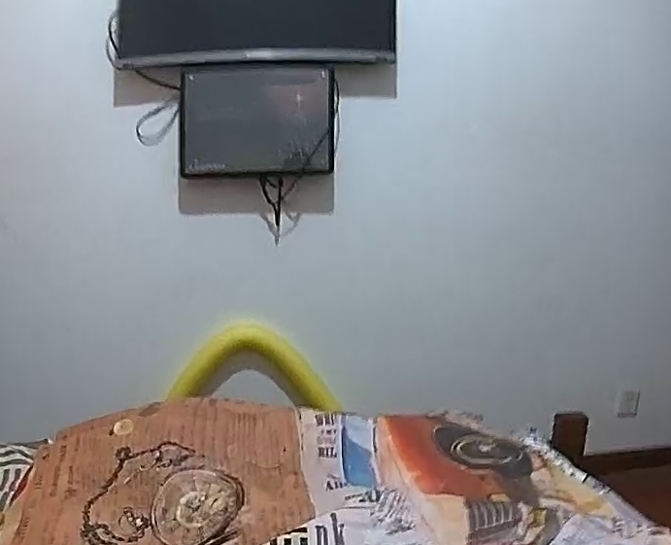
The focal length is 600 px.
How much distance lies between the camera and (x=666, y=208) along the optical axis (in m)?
1.794

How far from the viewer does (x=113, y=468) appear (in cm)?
76.8

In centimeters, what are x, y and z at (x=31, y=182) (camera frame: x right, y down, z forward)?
(-84.7, -29.1, 152.6)

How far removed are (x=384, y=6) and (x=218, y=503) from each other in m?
1.342

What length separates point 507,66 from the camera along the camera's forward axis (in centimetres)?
166.3

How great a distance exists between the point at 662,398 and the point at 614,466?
310 mm

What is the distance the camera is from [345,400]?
1.717 metres

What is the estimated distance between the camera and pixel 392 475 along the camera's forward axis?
0.808 meters

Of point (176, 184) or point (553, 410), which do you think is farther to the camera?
point (553, 410)

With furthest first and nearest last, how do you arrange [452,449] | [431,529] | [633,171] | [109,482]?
[633,171], [452,449], [109,482], [431,529]

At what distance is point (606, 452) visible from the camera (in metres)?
1.876

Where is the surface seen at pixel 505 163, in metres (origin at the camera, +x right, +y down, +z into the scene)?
(0.492, -0.334, 1.698)

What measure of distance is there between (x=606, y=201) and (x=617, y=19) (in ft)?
2.054

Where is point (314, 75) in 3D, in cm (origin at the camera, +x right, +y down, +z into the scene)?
(-5.6, -52.4, 151.7)

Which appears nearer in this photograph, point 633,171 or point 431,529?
point 431,529

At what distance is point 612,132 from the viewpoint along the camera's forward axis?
5.693 feet

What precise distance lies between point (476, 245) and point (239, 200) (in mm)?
685

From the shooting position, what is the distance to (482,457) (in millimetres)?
837

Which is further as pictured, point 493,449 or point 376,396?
point 376,396

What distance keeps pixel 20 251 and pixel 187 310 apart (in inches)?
20.73

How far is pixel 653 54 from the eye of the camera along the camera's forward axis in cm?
172.2

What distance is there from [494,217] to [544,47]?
0.569 metres

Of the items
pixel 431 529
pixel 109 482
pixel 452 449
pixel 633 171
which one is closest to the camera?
pixel 431 529
